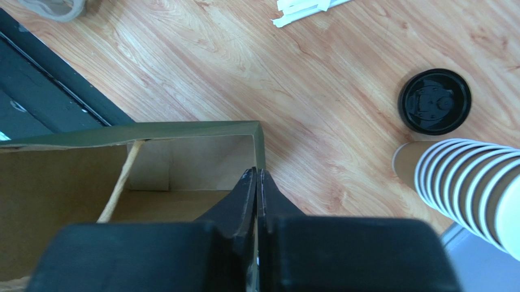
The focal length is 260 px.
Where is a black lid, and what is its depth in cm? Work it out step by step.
Location: (434, 106)
Edge pixels: (398, 101), (471, 101)
Span in pixels = 471 - 398 = 73 px
Real span: about 9.5 cm
Depth = focal length * real span / span in pixels = 260 * 9.5 / 73 = 33.8 cm
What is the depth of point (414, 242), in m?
0.032
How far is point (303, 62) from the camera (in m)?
0.386
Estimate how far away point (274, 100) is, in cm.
39.4
